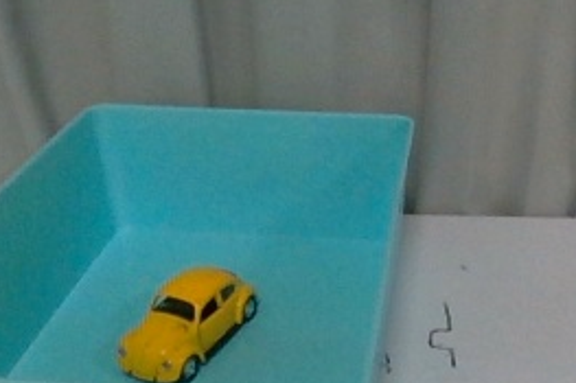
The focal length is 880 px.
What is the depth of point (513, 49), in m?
0.592
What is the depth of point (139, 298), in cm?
58.5
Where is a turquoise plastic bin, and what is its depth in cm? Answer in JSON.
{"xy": [93, 219], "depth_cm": 61.3}
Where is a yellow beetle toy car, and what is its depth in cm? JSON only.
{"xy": [204, 303], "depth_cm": 50.7}
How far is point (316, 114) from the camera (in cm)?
59.8
